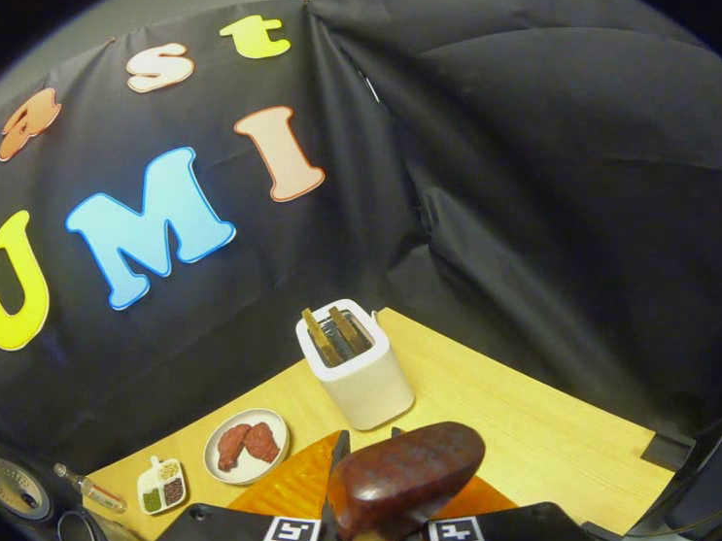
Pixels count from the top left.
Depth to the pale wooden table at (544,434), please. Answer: 0.333 m.
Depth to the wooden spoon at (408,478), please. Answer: 0.054 m.
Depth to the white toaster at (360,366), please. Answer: 0.415 m.
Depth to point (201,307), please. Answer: 0.695 m.
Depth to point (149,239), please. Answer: 0.617 m.
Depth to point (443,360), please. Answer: 0.568 m.
